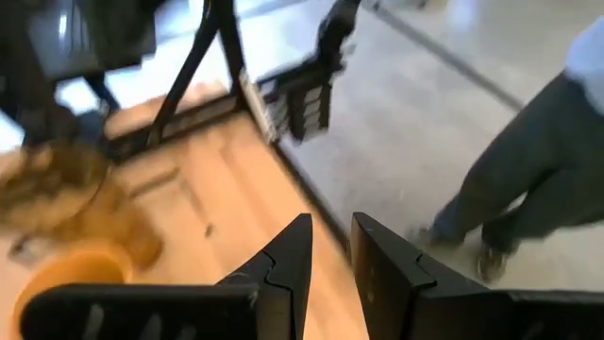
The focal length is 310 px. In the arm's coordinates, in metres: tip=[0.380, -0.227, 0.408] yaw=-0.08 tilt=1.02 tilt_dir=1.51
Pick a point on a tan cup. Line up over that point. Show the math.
Tan cup: at (95, 263)
Going straight down, the gripper lands: below the image
Offset right in the image ≈ -0.197 m
Offset up in the image ≈ 0.048 m
Image right, in the arm's axes = (cos(yaw), sin(yaw)) = (cos(-0.08), sin(-0.08)) = (0.997, -0.080)
Image up, in the arm's axes = (-sin(yaw), cos(yaw)) = (0.080, 0.997)
Move = offset right × image right + offset up × image up = -0.197 × (0.997, -0.080) + 0.048 × (0.080, 0.997) = (-0.193, 0.064) m
Goal = tip + move = (0.380, -0.227) + (-0.193, 0.064) = (0.187, -0.163) m
Distance to move = √((-0.193)² + 0.064²) = 0.203 m
Already lined up (within 0.02 m)? 0.203 ≥ 0.02, so no
